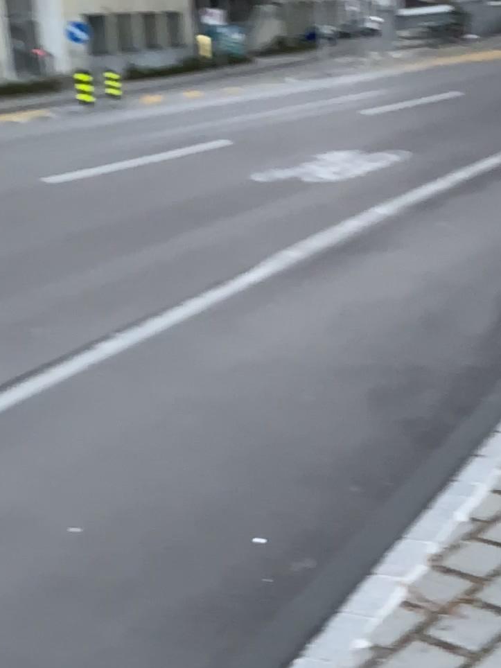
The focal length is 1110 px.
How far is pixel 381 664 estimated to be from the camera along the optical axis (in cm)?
270

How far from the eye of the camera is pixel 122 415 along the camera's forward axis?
4714 mm

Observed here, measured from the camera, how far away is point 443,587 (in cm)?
300

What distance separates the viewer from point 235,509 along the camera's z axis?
366 centimetres

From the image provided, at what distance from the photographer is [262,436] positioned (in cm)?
423

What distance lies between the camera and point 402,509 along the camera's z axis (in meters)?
3.49

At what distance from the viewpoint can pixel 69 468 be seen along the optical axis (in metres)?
4.23

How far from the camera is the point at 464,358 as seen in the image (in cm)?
473
